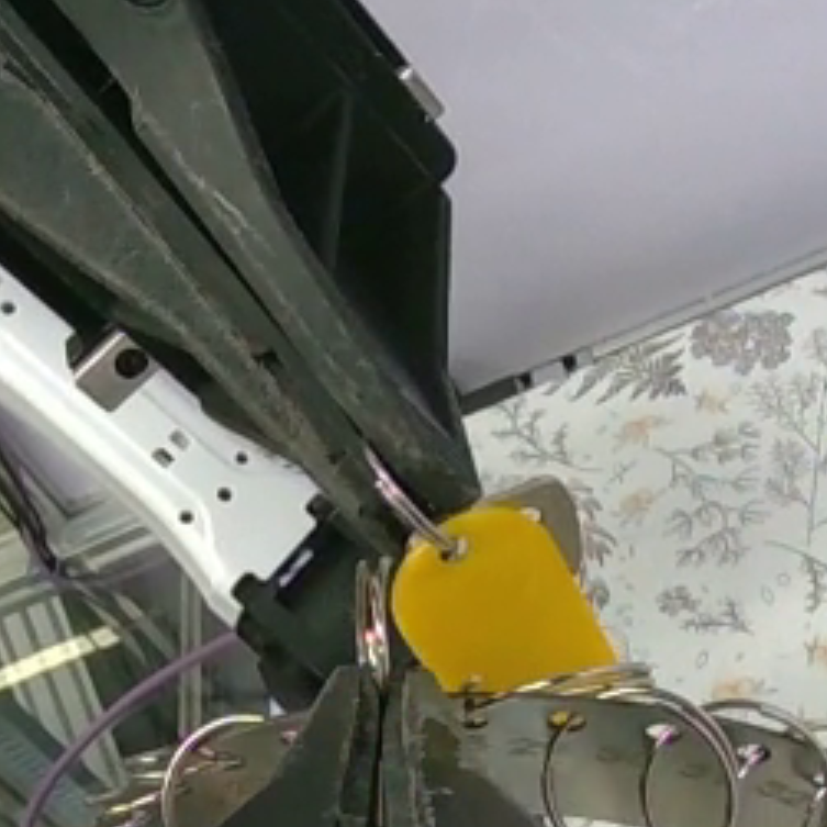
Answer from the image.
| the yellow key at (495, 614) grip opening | 2 centimetres |
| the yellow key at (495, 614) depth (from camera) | 16 centimetres |
